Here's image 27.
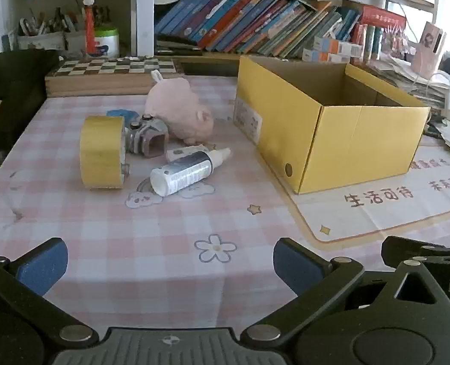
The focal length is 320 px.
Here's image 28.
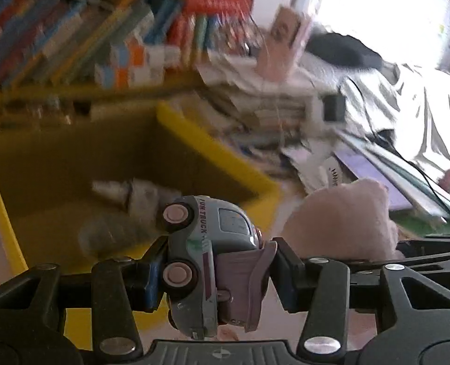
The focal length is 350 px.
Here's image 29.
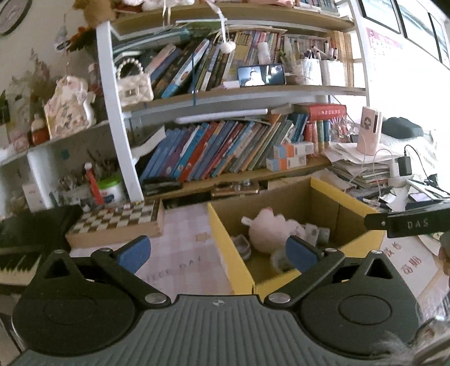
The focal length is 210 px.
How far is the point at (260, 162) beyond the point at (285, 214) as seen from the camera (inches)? 12.5 inches.
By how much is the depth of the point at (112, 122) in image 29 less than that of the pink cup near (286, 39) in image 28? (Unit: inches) 6.2 inches.
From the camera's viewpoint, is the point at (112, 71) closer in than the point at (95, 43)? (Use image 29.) Yes.
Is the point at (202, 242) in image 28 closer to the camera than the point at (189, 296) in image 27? Yes.
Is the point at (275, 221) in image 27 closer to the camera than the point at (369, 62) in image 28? Yes.
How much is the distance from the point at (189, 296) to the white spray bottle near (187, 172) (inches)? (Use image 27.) 5.6 inches.
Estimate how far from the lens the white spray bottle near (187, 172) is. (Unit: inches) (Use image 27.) 14.2 inches.
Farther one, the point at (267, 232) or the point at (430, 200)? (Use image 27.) The point at (430, 200).
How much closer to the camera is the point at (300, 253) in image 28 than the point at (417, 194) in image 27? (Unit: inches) 8.8 inches.
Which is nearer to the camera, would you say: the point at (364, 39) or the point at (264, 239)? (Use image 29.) The point at (264, 239).
